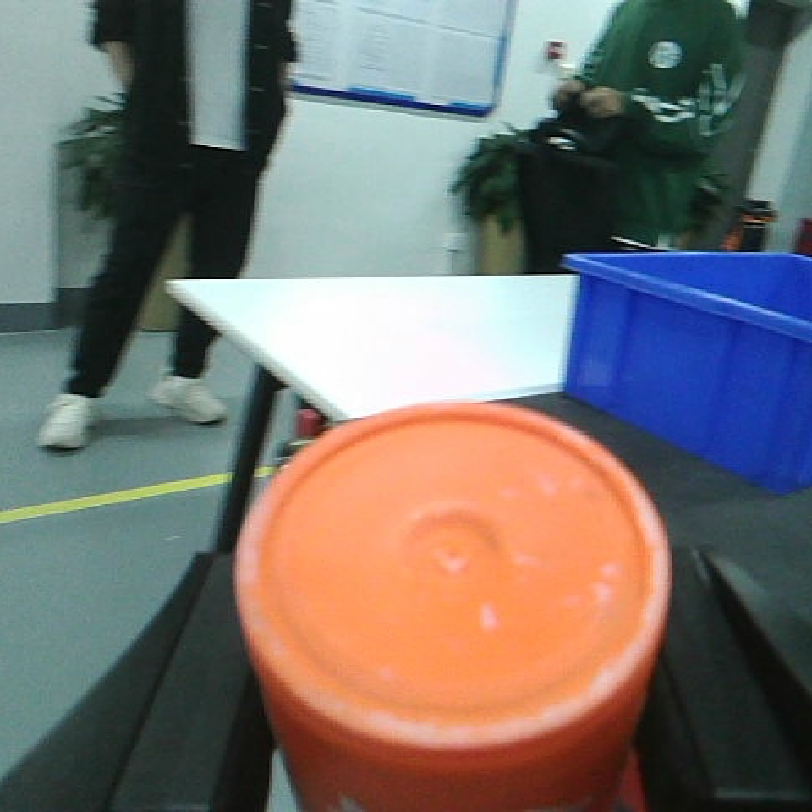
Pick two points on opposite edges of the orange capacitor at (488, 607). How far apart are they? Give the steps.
Real size: about 4.4 cm
Opposite edges: (235, 607), (667, 607)
Size in pixels = 667 - 235 = 432 px
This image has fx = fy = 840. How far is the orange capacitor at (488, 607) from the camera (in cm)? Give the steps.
Distance = focal length * real size / size in pixels = 840 * 4.4 / 432 = 8.6 cm
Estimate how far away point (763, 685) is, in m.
0.086
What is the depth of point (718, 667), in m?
0.088
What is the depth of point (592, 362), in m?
1.037
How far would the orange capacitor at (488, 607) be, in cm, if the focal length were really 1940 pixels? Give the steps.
Distance = focal length * real size / size in pixels = 1940 * 4.4 / 432 = 19.8 cm
